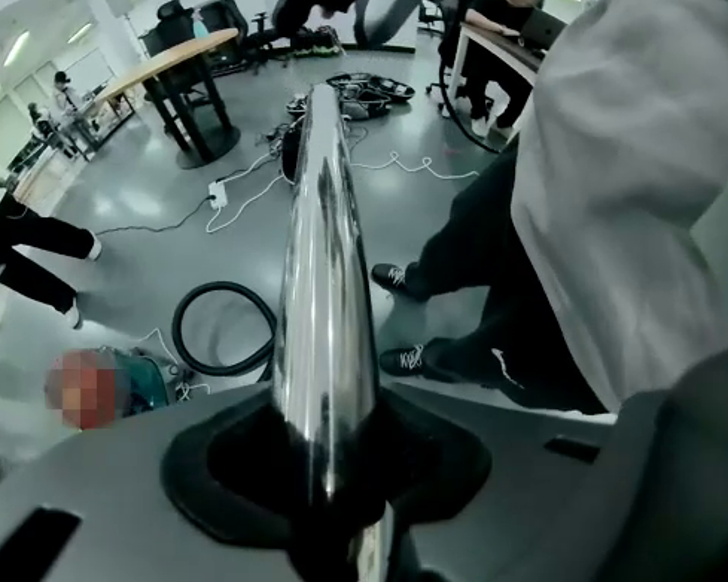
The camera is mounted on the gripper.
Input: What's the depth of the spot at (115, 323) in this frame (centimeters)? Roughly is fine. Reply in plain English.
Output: The distance from the camera to the spot at (115, 323) is 76cm.
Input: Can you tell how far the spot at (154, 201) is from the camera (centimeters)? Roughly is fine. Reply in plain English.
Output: The spot at (154, 201) lies at roughly 105cm from the camera.
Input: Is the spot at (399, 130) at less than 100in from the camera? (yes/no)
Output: yes
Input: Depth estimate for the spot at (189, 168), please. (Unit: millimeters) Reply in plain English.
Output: From the viewpoint of this photo, the spot at (189, 168) is 1177mm away.
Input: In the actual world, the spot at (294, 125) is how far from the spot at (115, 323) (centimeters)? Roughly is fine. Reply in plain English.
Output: A straight line from the spot at (294, 125) to the spot at (115, 323) would be 163cm long.
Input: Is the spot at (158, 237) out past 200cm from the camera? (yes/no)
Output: no
